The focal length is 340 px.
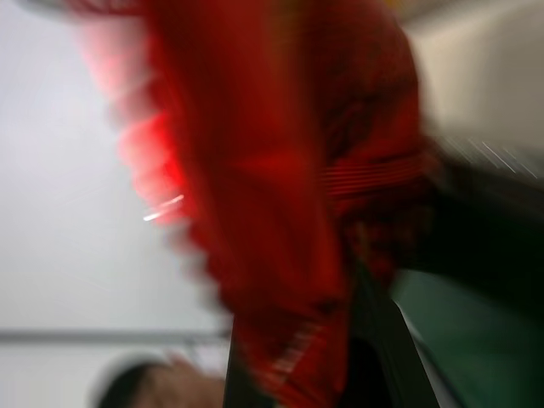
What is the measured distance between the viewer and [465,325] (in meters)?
0.156

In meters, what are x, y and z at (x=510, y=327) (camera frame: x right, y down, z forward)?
(0.103, 0.053, 0.144)

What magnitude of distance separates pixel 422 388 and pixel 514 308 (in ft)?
0.374

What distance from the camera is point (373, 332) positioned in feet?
0.215

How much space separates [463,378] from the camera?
6.33 inches

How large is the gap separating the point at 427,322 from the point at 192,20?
0.550 ft

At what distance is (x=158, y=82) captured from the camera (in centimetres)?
7.2

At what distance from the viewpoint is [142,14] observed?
68 millimetres

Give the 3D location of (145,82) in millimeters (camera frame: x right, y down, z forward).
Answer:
(-27, -26, 71)

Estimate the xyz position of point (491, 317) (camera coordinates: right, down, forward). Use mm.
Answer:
(98, 51, 148)

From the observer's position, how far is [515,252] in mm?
135

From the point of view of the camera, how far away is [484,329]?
0.496ft

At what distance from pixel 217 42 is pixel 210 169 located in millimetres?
28

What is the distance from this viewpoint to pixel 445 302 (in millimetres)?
158

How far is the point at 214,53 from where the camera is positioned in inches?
2.89

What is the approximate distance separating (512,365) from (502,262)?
2.07 inches

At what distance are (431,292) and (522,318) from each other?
36mm
